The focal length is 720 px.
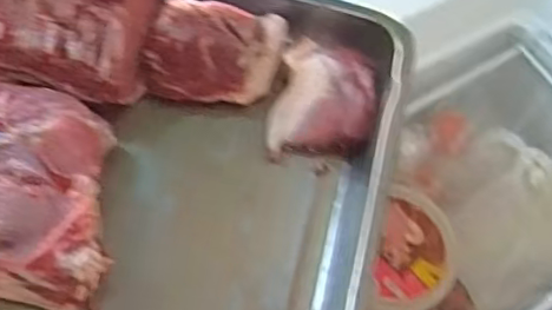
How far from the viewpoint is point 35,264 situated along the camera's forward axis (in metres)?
0.460

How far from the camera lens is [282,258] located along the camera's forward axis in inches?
21.09

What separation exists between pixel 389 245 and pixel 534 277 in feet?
0.509

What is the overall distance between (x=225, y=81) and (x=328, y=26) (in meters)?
0.113

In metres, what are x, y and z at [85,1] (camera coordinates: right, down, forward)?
(-0.144, -0.116, 0.526)

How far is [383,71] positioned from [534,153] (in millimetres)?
165

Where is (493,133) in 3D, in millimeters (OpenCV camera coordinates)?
(201, -20, 688)

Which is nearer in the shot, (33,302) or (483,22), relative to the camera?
(33,302)

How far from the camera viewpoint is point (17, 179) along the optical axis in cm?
47.1

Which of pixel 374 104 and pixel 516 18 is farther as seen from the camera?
pixel 516 18

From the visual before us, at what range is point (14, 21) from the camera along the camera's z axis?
0.526m

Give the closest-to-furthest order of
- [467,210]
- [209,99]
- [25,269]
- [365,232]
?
1. [25,269]
2. [365,232]
3. [209,99]
4. [467,210]

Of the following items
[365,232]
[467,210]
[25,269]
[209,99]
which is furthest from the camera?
[467,210]

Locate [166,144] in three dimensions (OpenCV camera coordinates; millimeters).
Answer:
(-86, -8, 557)

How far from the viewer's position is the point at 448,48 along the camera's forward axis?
2.257 ft

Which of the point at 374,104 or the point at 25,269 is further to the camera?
the point at 374,104

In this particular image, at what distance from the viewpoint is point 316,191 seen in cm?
55.6

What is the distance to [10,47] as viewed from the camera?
0.514m

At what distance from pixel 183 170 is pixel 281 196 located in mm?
78

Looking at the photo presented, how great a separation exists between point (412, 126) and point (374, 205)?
0.197 m

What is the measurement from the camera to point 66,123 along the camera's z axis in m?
0.495

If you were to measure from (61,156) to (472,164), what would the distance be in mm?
377

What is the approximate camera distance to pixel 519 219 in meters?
0.665
